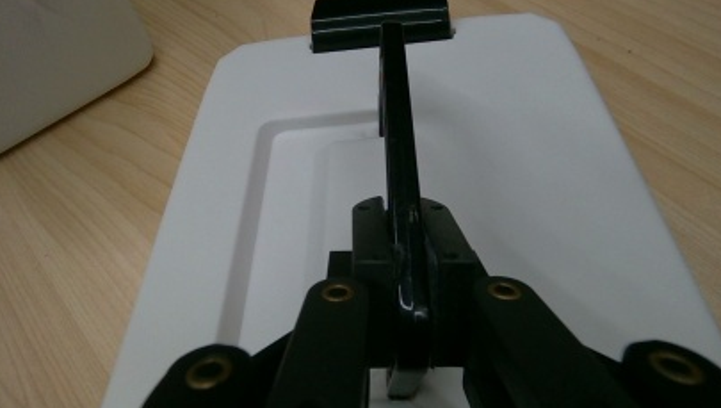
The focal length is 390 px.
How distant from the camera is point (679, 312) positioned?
0.12 m

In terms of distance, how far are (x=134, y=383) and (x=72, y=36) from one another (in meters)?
0.19

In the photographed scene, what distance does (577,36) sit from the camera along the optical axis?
0.22m

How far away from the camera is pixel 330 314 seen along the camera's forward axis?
6.5 centimetres

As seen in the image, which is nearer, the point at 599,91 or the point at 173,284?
the point at 173,284

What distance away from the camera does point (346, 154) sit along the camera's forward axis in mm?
183

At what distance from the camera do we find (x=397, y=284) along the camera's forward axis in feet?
0.27

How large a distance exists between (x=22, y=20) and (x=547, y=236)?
0.867ft

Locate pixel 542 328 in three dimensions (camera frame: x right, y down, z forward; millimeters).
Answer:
(29, 20, 61)

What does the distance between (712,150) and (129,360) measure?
0.27 metres

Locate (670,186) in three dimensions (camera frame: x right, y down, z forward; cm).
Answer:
(14.7, -0.9, 18.1)

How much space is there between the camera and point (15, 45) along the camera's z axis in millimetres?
196

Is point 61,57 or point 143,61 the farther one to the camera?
point 143,61

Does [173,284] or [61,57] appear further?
[61,57]

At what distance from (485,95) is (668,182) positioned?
0.10 metres

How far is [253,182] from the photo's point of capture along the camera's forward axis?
0.616 ft

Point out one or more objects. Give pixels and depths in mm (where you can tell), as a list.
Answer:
- lid [542, 166]: 171 mm
- black clip [380, 16]
- handle bar [397, 148]: 100 mm

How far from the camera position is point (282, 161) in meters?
0.20
